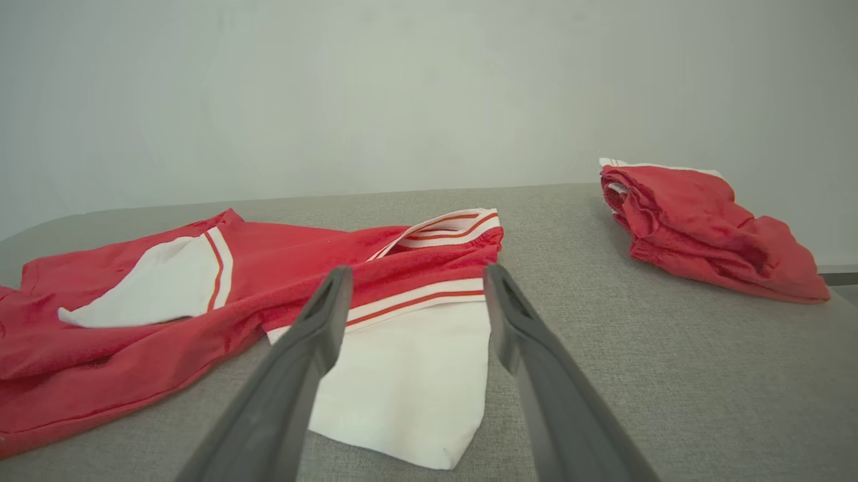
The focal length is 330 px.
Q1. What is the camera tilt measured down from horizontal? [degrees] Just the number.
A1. 36

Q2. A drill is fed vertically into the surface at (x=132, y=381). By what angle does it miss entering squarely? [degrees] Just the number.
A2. 52

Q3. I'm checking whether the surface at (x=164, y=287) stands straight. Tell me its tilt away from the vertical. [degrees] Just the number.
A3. 83

